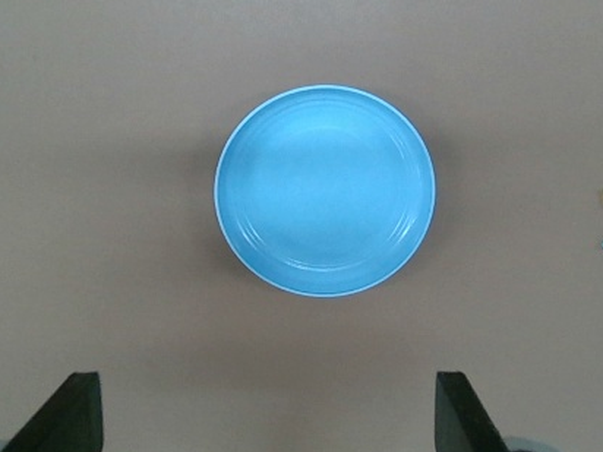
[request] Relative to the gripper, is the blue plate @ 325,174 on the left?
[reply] no
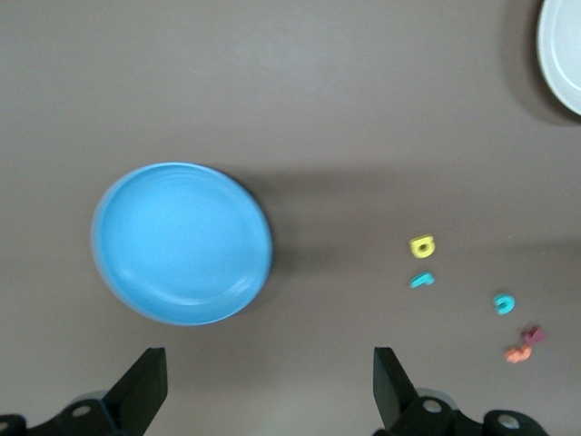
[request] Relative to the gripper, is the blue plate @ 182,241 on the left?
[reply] yes
